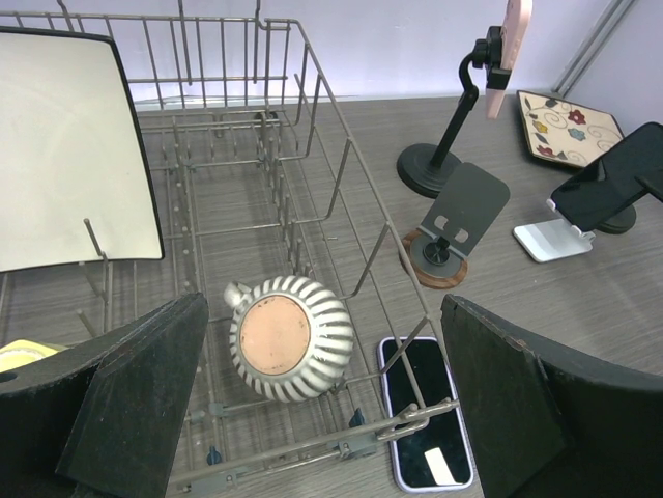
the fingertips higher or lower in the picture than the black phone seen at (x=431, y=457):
higher
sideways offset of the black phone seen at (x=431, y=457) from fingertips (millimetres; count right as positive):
97
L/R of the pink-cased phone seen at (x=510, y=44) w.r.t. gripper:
right
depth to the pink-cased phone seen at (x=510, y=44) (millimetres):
427
